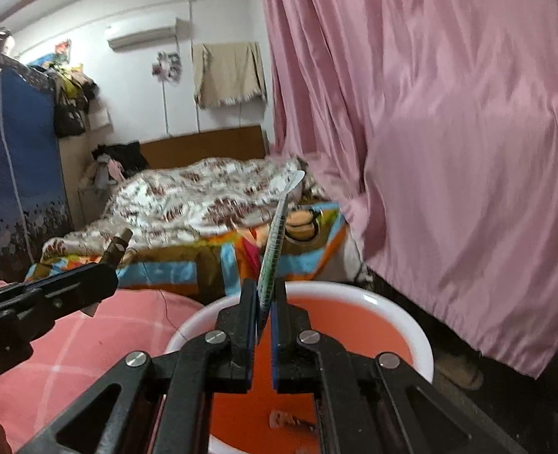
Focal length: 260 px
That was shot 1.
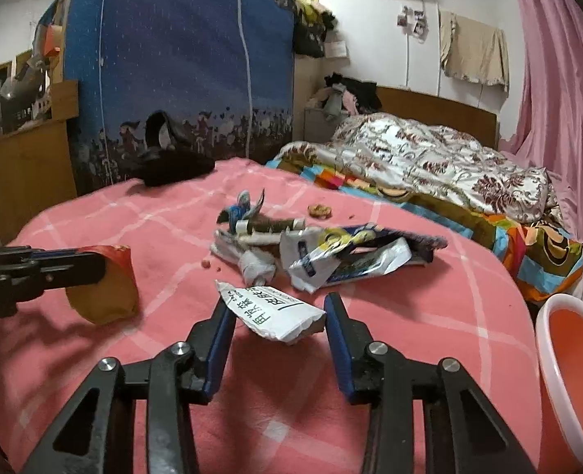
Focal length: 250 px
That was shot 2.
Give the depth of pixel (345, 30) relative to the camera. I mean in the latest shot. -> Along the camera's viewing axis, pixel (345, 30) is 198.0 cm out.
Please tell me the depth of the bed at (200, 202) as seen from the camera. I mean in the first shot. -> Relative to the camera, the bed at (200, 202) sits at a depth of 96.4 cm.
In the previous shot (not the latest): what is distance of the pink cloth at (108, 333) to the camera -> Relative to the camera, the pink cloth at (108, 333) sits at a depth of 23.3 cm.
